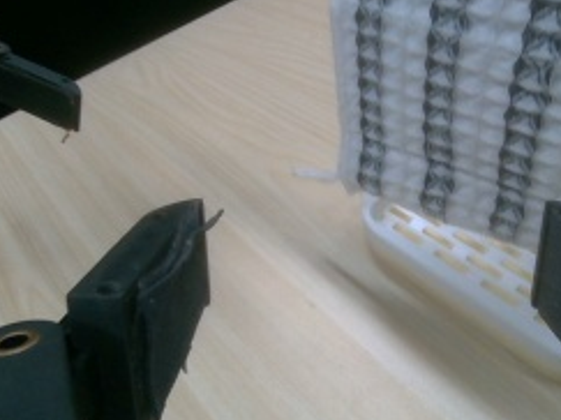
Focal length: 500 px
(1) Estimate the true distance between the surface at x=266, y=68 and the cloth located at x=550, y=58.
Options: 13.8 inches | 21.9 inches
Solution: 13.8 inches
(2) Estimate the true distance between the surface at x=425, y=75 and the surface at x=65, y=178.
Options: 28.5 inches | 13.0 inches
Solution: 13.0 inches
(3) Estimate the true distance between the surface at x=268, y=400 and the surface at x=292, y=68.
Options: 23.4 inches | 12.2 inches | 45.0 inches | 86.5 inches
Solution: 12.2 inches
